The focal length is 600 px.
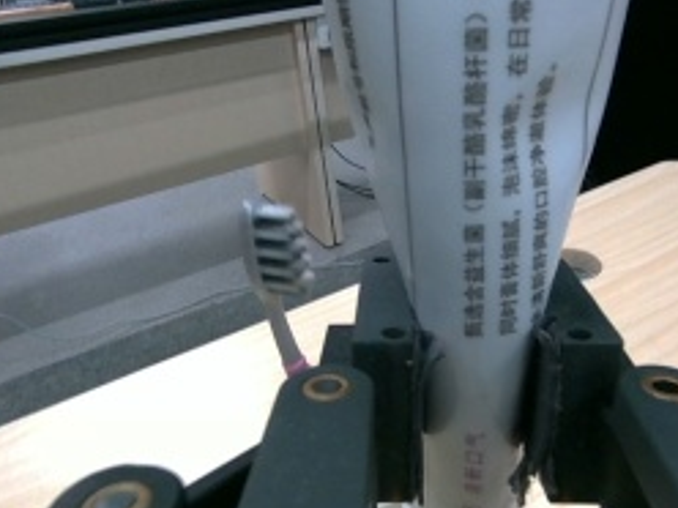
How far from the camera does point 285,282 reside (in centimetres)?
17.5

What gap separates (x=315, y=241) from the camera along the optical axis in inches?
73.07

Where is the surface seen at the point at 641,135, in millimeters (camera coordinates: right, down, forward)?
(696, -275, 1291)

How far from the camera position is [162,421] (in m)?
0.37

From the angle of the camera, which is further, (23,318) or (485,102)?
(23,318)

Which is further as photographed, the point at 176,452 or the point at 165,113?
the point at 165,113

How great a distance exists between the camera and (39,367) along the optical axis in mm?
1530

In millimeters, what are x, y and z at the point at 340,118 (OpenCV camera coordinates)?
(8, -382, 1687)

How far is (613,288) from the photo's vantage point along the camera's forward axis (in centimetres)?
41.5

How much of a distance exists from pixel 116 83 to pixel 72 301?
0.69 meters

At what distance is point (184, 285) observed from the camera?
1781 mm

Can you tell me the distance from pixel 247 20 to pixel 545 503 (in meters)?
1.34

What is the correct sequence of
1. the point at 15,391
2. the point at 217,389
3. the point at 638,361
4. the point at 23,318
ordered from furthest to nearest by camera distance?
the point at 23,318
the point at 15,391
the point at 217,389
the point at 638,361

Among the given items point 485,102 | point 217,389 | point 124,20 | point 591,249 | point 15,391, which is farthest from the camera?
point 15,391

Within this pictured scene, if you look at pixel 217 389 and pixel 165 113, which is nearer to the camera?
pixel 217 389

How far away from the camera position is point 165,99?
147.0cm

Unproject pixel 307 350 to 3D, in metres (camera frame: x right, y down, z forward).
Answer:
(-0.020, 0.066, 0.408)

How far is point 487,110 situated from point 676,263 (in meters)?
0.45

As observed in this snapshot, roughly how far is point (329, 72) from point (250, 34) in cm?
23.1

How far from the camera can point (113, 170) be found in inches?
58.91

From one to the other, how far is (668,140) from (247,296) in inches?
44.78

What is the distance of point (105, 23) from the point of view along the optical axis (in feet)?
4.31

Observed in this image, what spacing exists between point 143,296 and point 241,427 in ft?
4.89
